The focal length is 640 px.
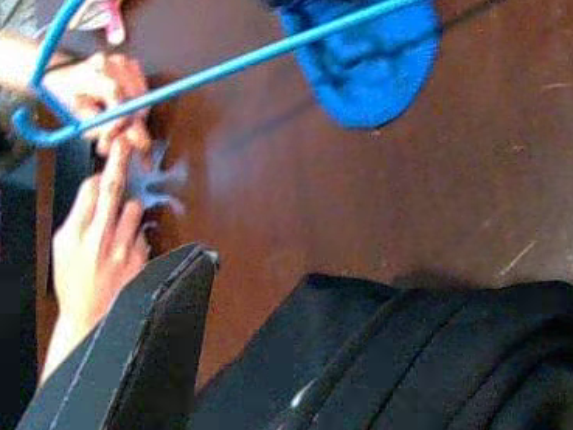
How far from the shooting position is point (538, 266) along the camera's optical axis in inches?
10.00

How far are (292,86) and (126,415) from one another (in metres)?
0.336

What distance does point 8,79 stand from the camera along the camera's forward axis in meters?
0.686

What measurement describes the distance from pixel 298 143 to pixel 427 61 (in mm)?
104

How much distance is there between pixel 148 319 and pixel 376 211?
257 millimetres

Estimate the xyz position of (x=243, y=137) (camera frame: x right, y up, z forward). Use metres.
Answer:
(-0.029, 0.053, 0.438)

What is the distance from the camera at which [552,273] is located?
0.817 feet

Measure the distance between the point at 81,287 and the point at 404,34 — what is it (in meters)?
0.294

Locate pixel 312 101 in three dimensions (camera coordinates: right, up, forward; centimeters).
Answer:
(1.7, 6.8, 37.7)

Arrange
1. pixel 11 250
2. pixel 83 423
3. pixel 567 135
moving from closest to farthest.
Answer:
pixel 83 423 → pixel 567 135 → pixel 11 250

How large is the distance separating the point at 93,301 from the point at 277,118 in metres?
0.191

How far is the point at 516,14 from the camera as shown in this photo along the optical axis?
0.905 ft

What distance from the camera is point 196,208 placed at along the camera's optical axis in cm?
47.4

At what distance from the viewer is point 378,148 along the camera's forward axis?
334mm

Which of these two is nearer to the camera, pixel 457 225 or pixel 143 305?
pixel 143 305

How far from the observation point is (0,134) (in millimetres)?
740

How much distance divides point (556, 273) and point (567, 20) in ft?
0.355

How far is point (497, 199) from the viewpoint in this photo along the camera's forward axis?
0.275 meters

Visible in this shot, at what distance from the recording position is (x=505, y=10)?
0.280 meters

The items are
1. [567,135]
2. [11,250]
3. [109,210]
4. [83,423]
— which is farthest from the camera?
[11,250]

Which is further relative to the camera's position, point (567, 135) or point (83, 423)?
point (567, 135)

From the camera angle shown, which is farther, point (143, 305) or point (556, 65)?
point (556, 65)

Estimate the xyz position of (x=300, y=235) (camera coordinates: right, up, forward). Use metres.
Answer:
(0.009, -0.012, 0.377)
